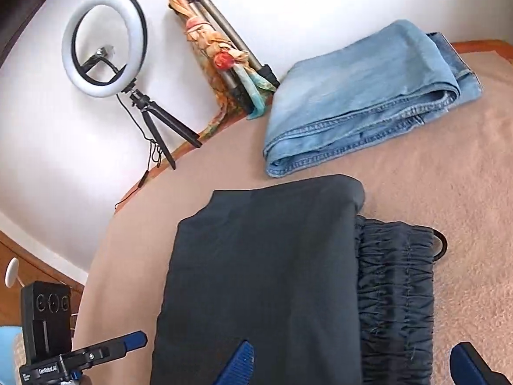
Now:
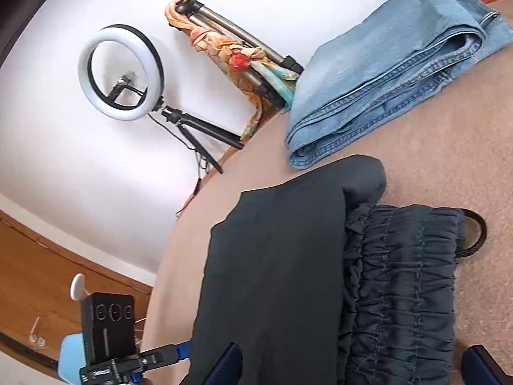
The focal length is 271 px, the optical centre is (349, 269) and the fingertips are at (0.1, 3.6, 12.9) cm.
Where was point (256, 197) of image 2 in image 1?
[229, 198]
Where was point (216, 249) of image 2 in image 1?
[183, 244]
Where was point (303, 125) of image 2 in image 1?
[286, 138]
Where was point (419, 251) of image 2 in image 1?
[408, 254]
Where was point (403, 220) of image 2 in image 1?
[393, 232]
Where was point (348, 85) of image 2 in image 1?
[333, 109]
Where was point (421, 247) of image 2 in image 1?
[409, 252]
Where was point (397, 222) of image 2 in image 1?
[388, 233]
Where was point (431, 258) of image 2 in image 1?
[417, 259]
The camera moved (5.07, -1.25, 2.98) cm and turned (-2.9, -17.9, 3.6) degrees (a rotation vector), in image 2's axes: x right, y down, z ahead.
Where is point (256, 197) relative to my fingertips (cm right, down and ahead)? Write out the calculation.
Match in image 1: (229, 198)
Lens distortion: significant, but it mostly cancels in the depth
With the camera's turn undone = (229, 198) rotated by (2.9, 17.9, -3.6) degrees = (315, 194)
Parallax in x = 315 − 256 = 59 px
Pixels from centre = 315 − 349 = -34 px
Depth = (focal length × move right − pixels from centre × move ahead) ÷ parallax = (271 × 5.07 − (-34) × 2.98) ÷ 59 = (1373.97 − (-101.32)) ÷ 59 = 1475.29 ÷ 59 = 25.0 cm
Right of the camera ≈ -9.2 cm
Down from the camera ≈ -7.0 cm
From the fingertips = (right, down, depth) − fingertips = (-9.2, -7.0, 25.0) − (0.1, 3.6, 12.9) = (-9.3, -10.6, 12.1) cm
Would closing now pinch that exact spot? no
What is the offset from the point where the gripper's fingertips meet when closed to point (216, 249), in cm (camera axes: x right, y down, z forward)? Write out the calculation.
Match in image 1: (183, 244)
Lens distortion: too large to triangulate
Depth ≈ 26.9 cm
Right of the camera ≈ -14.6 cm
Down from the camera ≈ -2.2 cm
From the fingertips = (right, down, depth) − fingertips = (-14.6, -2.2, 26.9) − (0.1, 3.6, 12.9) = (-14.7, -5.8, 14.0) cm
Would closing now pinch that exact spot? no
